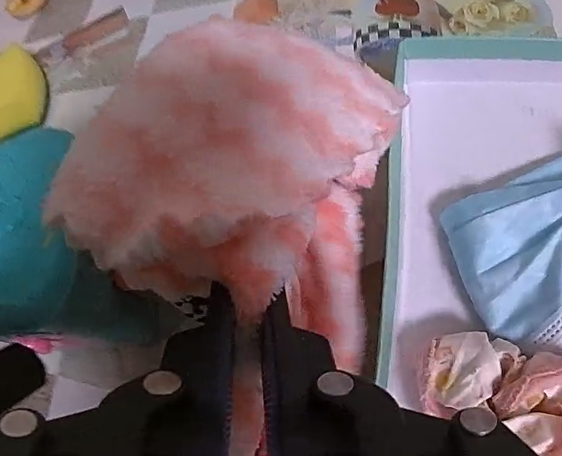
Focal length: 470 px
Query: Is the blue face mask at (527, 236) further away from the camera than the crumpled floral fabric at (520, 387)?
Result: yes
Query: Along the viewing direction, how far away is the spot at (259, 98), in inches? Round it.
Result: Depth: 5 in.
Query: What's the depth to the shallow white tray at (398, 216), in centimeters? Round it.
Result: Approximately 18 cm.
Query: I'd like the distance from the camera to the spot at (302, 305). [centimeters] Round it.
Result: Roughly 13 cm from the viewpoint.
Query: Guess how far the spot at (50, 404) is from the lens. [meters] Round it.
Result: 0.21 m or so.
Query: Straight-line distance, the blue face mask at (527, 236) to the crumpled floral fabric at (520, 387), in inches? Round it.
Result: About 2 in apart.
